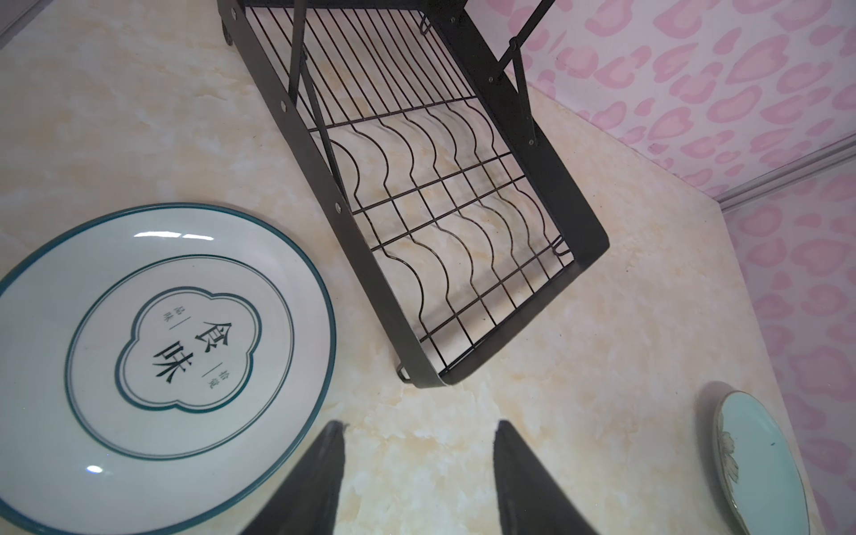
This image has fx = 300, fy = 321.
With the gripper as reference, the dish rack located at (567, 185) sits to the right.
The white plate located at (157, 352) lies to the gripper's left.
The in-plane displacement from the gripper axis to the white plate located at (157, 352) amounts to 7.0 inches to the left and 2.2 inches down.
